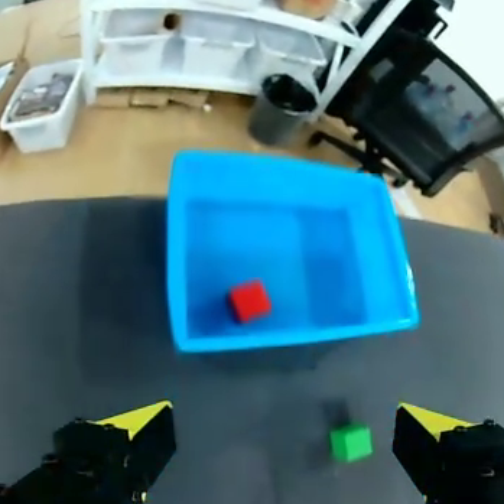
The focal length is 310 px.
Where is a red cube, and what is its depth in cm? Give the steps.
Pixel: (250, 299)
Endpoints: (241, 283), (255, 318)
Apparent size = √((255 − 241)² + (318 − 283)²) = 38 px
Physical size ≈ 3.3 cm
Depth = focal length × physical size ÷ apparent size = 310 × 3.3 ÷ 38 = 26.9 cm
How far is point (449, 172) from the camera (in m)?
0.961
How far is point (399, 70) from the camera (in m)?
0.739
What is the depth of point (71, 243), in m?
0.241
